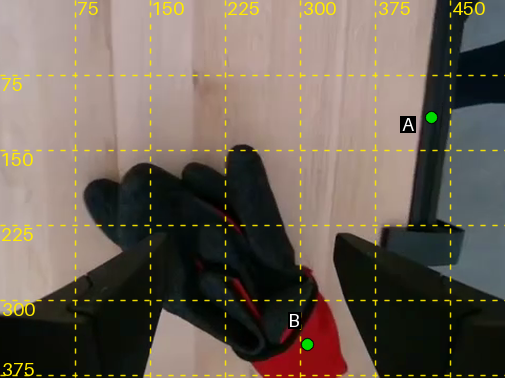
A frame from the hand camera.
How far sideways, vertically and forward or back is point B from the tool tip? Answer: 3.6 cm right, 8.9 cm down, 5.1 cm forward
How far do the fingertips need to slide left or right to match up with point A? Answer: 13.0 cm right
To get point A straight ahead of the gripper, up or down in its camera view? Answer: up
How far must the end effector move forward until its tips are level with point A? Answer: 13.5 cm
